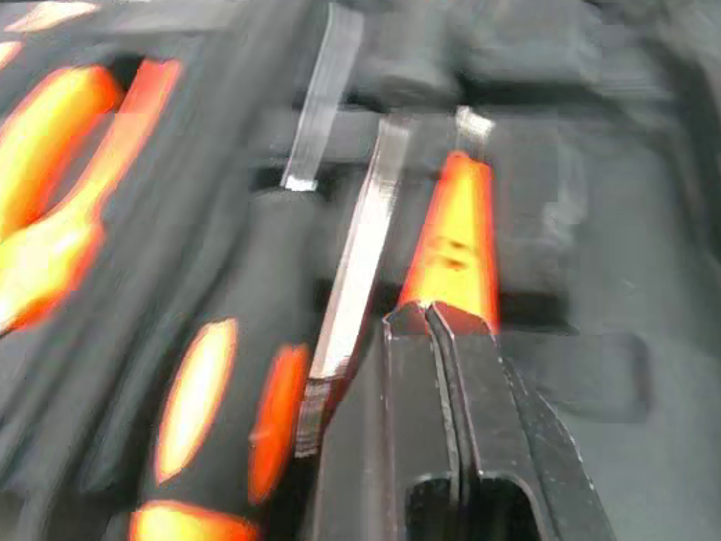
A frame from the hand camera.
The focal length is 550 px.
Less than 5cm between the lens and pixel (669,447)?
No.
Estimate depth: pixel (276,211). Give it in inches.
About 5in.
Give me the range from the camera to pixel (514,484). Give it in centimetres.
About 6cm.
